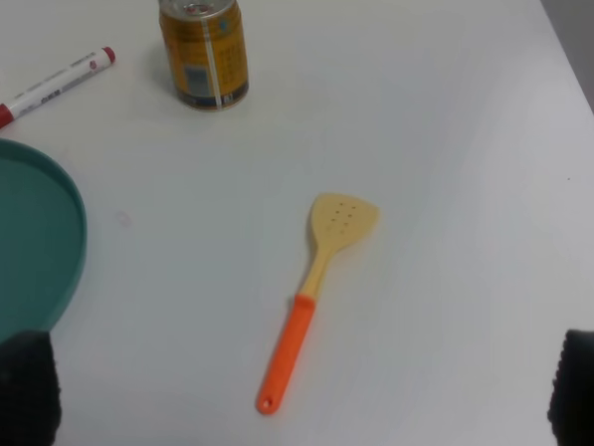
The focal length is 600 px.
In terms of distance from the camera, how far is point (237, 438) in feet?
1.157

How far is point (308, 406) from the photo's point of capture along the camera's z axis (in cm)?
36.4

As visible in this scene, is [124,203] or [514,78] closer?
[124,203]

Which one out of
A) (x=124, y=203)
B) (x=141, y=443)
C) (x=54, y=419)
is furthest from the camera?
(x=124, y=203)

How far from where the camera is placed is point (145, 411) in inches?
14.27

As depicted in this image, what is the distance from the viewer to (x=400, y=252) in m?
0.432

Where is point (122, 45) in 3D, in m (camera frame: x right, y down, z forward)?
(-0.168, -0.171, 0.582)

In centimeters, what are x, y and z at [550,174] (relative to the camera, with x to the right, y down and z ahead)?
(19.9, -3.8, 47.7)

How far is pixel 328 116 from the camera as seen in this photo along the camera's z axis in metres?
0.520

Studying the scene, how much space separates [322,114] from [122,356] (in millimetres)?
262

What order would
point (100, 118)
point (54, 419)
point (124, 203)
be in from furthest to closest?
point (100, 118), point (124, 203), point (54, 419)

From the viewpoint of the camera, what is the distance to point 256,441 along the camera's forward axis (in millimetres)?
351

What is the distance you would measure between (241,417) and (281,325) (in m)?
0.065

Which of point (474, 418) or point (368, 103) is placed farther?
point (368, 103)

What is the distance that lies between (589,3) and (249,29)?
349mm

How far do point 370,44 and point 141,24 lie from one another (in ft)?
0.748

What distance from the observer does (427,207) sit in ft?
1.502

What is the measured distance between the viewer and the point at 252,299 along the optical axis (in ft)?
1.342

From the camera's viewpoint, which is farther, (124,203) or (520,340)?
(124,203)

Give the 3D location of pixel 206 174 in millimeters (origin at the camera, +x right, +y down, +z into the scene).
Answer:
(-73, -39, 480)

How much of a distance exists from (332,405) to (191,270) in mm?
137

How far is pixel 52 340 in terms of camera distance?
391 millimetres

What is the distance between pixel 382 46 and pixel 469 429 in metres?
0.367
